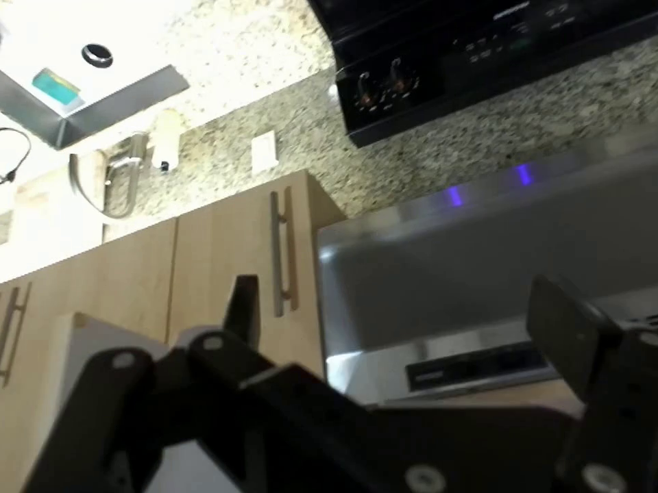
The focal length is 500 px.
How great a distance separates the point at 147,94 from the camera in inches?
53.69

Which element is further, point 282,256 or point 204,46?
point 204,46

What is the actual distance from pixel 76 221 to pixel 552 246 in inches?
52.67

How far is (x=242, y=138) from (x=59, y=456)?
1.319 meters

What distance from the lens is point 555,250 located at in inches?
19.25

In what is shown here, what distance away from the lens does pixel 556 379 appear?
0.513 meters

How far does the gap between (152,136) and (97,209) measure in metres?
0.277

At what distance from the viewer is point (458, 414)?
0.314ft

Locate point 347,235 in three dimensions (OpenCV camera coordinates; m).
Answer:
(0.018, -0.011, 0.507)

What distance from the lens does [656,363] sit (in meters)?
0.111

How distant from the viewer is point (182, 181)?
136.9 centimetres

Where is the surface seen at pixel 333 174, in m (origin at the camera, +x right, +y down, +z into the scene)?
(0.009, -0.166, 1.152)

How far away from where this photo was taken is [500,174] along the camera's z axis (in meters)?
0.474

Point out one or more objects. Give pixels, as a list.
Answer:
- open door (105, 335)

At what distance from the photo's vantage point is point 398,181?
107.1 centimetres

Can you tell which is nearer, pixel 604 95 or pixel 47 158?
pixel 604 95

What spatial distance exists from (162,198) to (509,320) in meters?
1.073
